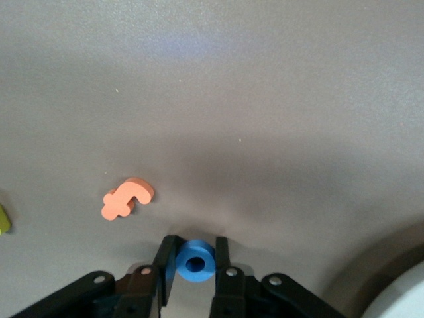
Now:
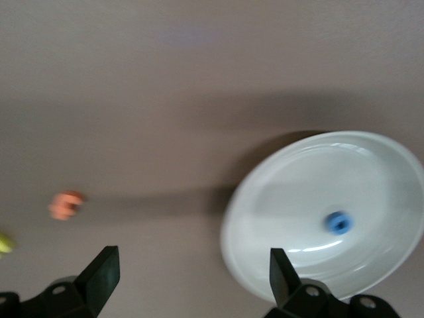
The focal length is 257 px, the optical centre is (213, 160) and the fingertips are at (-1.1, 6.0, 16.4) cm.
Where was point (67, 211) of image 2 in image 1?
[123, 208]
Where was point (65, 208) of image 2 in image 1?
[124, 205]
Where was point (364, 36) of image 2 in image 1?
out of view
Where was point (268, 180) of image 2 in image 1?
out of view
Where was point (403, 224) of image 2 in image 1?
out of view
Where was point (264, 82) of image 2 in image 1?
out of view
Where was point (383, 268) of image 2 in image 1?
out of view
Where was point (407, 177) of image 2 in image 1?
out of view
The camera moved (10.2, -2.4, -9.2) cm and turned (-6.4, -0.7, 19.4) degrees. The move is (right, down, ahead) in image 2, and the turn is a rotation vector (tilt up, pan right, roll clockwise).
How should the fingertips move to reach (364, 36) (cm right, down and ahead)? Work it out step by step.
Same point in image 1: out of view, so can't triangulate
Depth: about 20.6 cm
Right of the camera: about 12.2 cm
Down from the camera: about -10.1 cm
Offset = (right, down, depth) - fingertips = (12.2, -10.1, 20.6) - (-1.1, 6.0, 16.4) = (13.3, -16.1, 4.2) cm
Would closing now pinch that exact spot? no
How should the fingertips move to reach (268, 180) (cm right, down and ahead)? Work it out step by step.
Same point in image 1: out of view, so can't triangulate
Depth: about 24.2 cm
Right of the camera = (x - centre x) * depth / focal length = (268 - 213) * 24.2 / 257 = 5.2 cm
Down from the camera = (y - centre y) * depth / focal length = (180 - 160) * 24.2 / 257 = 1.9 cm
Offset = (right, down, depth) - fingertips = (5.2, 1.9, 24.2) - (-1.1, 6.0, 16.4) = (6.3, -4.1, 7.8) cm
Would closing now pinch that exact spot? no
